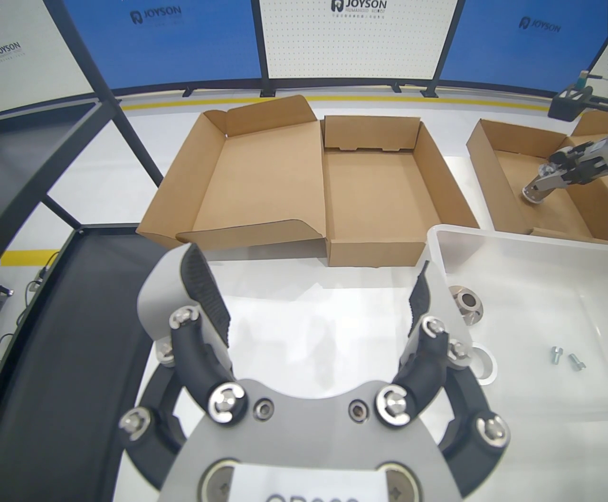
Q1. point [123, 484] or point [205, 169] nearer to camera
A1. point [123, 484]

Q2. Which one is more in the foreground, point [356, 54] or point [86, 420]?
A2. point [86, 420]

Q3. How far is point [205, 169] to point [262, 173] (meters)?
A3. 0.108 metres

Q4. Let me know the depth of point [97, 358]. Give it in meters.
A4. 0.458 metres

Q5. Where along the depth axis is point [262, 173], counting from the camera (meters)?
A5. 0.402 metres

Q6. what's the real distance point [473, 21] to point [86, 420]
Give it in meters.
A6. 2.501 metres

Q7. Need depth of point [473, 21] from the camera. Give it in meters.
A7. 1.266 metres

